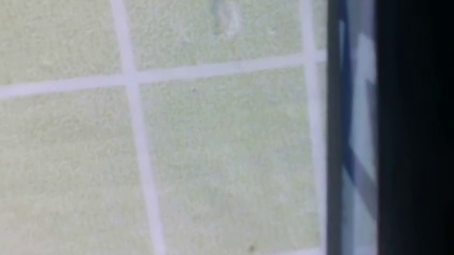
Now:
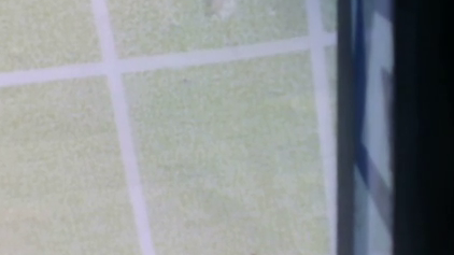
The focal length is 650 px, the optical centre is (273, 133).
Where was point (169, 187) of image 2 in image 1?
[178, 185]
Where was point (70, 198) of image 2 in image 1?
[90, 194]
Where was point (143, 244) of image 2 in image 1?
[154, 236]
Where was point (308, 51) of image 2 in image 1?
[302, 66]
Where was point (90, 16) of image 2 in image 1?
[113, 34]
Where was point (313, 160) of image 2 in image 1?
[306, 162]
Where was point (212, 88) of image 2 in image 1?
[218, 98]
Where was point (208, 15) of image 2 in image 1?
[216, 34]
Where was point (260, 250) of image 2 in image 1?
[258, 242]
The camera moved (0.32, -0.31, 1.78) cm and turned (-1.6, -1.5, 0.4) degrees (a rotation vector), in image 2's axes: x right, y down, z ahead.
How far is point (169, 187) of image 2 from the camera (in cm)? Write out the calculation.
In image 1: (178, 185)
Lens distortion: small
With the camera's turn undone = (178, 185) rotated by (1.6, 1.5, -0.4) degrees = (196, 167)
Shift in x = 196 − 169 = 27 px
Pixels from centre = 196 − 273 = -77 px
Depth = (focal length × move right − pixels from centre × move ahead) ÷ shift = (650 × 0.32 − (-77) × 1.78) ÷ 27 = (208 − (-137.06)) ÷ 27 = 345.06 ÷ 27 = 12.8 cm
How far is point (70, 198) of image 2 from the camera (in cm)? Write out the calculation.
In image 1: (90, 194)
Lens distortion: small
With the camera's turn undone = (90, 194) rotated by (1.6, 1.5, -0.4) degrees = (109, 177)
Shift in x = 109 − 70 = 39 px
Pixels from centre = 109 − 273 = -164 px
Depth = (focal length × move right − pixels from centre × move ahead) ÷ shift = (650 × 0.32 − (-164) × 1.78) ÷ 39 = (208 − (-291.92)) ÷ 39 = 499.92 ÷ 39 = 12.8 cm
